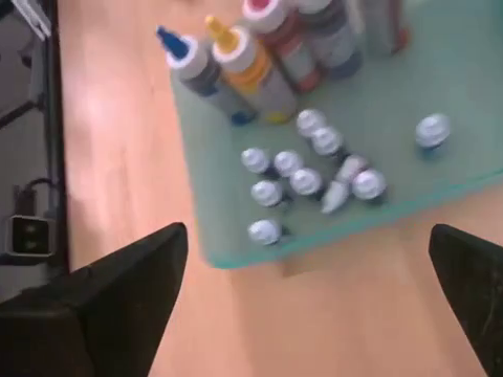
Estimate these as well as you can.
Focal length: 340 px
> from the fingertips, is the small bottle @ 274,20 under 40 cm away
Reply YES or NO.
YES
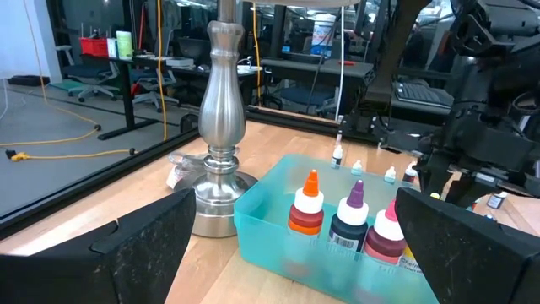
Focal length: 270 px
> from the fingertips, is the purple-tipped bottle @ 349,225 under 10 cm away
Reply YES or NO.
NO
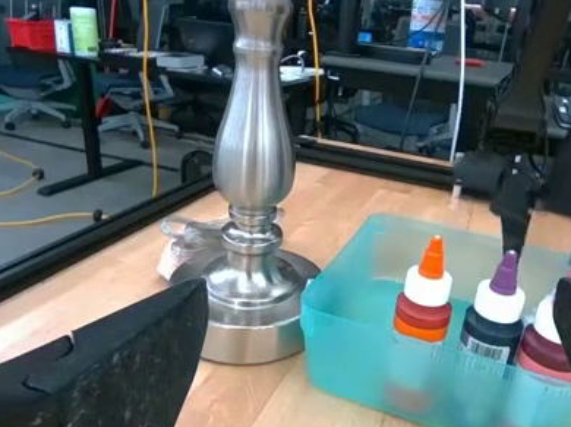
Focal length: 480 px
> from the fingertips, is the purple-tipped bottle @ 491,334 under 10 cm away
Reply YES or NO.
NO
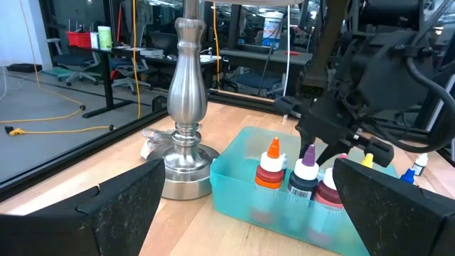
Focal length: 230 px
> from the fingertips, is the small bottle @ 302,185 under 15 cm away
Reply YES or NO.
NO
